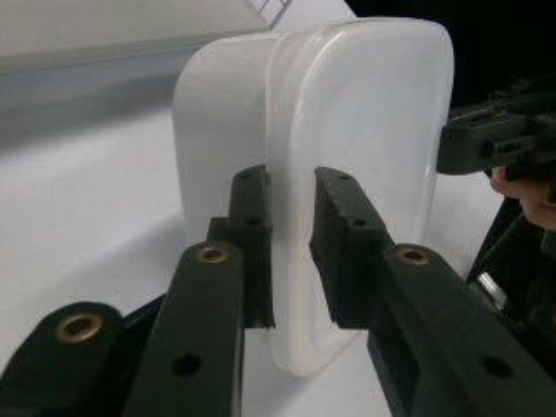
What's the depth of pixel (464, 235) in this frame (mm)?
393
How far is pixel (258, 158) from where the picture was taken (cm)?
12.7
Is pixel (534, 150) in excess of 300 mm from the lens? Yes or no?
No
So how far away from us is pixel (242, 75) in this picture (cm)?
12.8
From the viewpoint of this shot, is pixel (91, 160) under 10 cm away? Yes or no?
No
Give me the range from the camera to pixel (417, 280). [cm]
6.9
